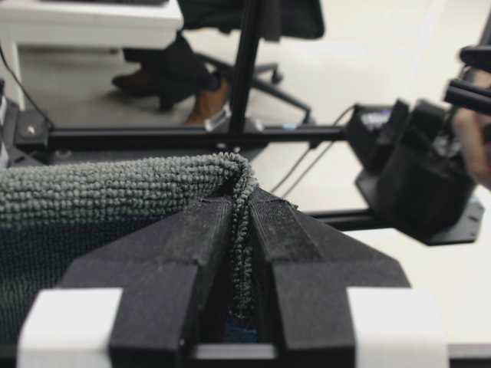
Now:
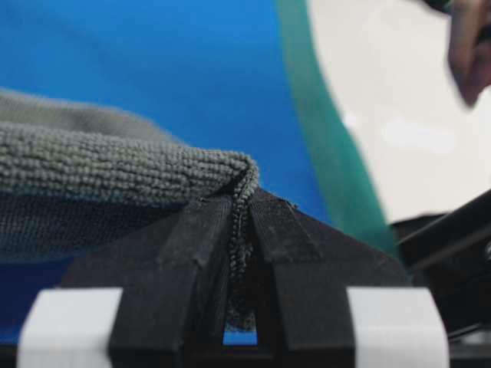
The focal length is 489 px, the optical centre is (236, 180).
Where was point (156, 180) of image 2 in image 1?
moved
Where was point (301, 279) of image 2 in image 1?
on the gripper
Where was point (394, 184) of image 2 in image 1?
out of view
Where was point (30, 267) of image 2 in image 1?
out of view
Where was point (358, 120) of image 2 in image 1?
out of view
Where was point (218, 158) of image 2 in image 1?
moved
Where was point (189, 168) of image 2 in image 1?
moved
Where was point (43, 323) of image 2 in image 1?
on the gripper
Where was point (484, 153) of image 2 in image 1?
out of view
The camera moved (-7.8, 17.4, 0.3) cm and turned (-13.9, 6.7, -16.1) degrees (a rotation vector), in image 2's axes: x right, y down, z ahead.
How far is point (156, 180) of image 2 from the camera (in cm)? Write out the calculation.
In image 1: it moved, so can't triangulate
Estimated depth ≈ 15.1 cm
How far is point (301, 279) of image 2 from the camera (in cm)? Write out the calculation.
In image 1: it moves with the camera, so can't triangulate
Estimated depth ≈ 8.0 cm
